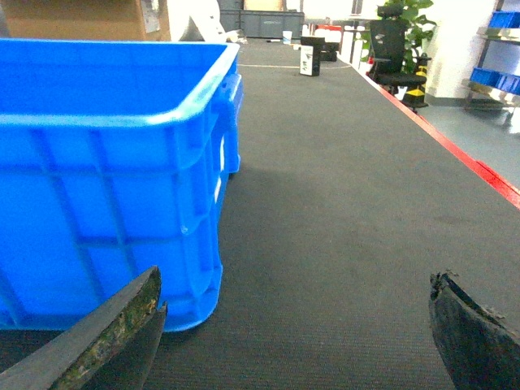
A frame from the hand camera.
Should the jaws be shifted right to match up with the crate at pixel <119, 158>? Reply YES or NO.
NO
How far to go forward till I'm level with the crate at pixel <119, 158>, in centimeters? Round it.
about 7 cm
